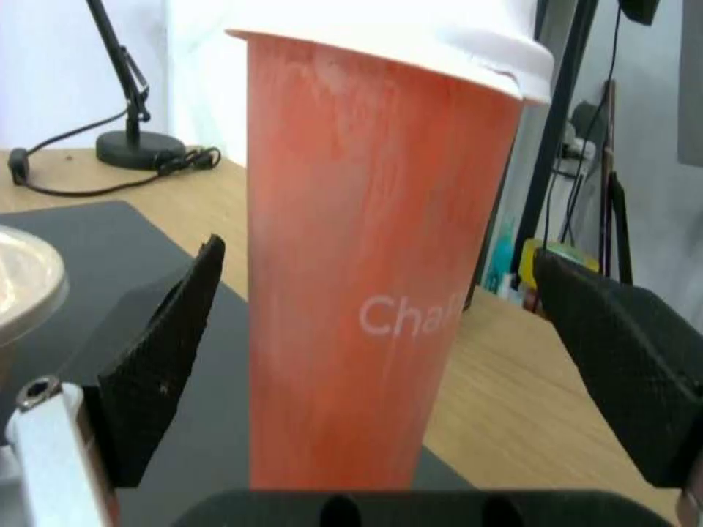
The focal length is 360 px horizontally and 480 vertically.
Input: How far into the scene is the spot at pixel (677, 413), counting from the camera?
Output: The camera is 72 mm from the spot at pixel (677, 413).
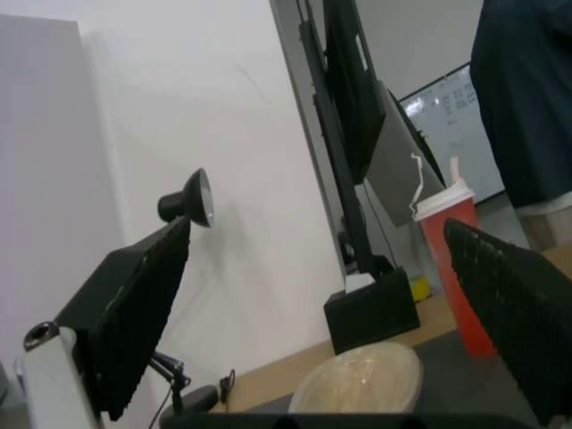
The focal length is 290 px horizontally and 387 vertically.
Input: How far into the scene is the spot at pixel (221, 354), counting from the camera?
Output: The camera is 935 mm from the spot at pixel (221, 354).
